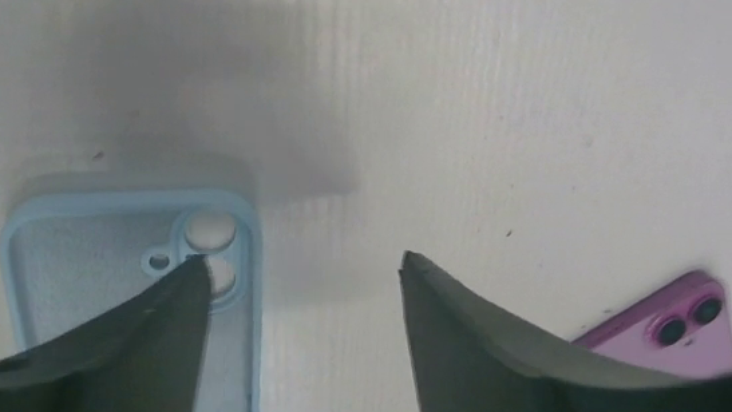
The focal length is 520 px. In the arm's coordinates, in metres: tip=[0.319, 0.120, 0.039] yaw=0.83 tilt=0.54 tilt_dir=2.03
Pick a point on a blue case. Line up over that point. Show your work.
Blue case: pixel (78, 252)
Going straight down, the gripper lands at: (289, 224)
Error right in the picture ~ -0.067 m
Error up in the picture ~ -0.003 m
Picture right, in the arm's axes = (cos(yaw), sin(yaw)) = (cos(0.83), sin(0.83)) = (0.675, 0.738)
Picture up, in the arm's axes = (-sin(yaw), cos(yaw)) = (-0.738, 0.675)
Move = error right * picture right + error up * picture up = -0.067 * (0.675, 0.738) + (-0.003) * (-0.738, 0.675) = (-0.043, -0.051) m
Goal = tip + move = (0.319, 0.120) + (-0.043, -0.051) = (0.276, 0.069) m
Length of the move = sqrt((-0.043)**2 + (-0.051)**2) = 0.067 m
Lined up already (within 0.02 m)? 0.067 >= 0.02, so no
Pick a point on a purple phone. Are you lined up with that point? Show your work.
Purple phone: pixel (676, 332)
Going straight down, the gripper lands at: (289, 224)
Error right in the picture ~ 0.171 m
Error up in the picture ~ -0.067 m
Picture right, in the arm's axes = (cos(yaw), sin(yaw)) = (cos(0.83), sin(0.83)) = (0.675, 0.738)
Picture up, in the arm's axes = (-sin(yaw), cos(yaw)) = (-0.738, 0.675)
Move = error right * picture right + error up * picture up = 0.171 * (0.675, 0.738) + (-0.067) * (-0.738, 0.675) = (0.165, 0.081) m
Goal = tip + move = (0.319, 0.120) + (0.165, 0.081) = (0.484, 0.201) m
Length of the move = sqrt(0.165**2 + 0.081**2) = 0.184 m
Lined up (within 0.02 m)? 0.184 >= 0.02, so no
